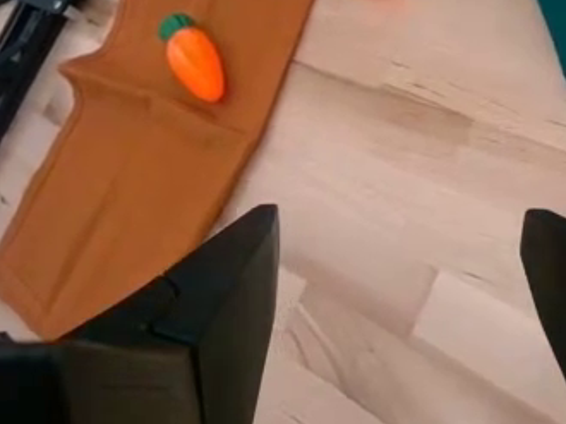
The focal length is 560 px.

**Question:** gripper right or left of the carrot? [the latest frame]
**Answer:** Right.

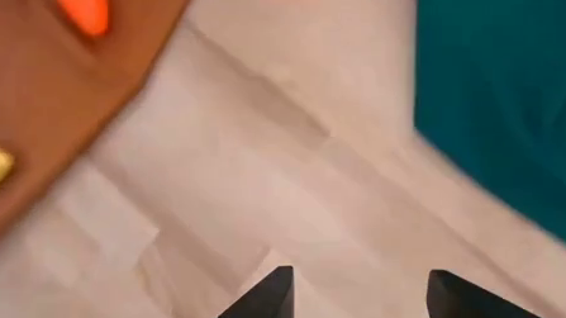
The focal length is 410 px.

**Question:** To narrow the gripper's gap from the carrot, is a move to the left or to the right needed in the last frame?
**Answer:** Left.

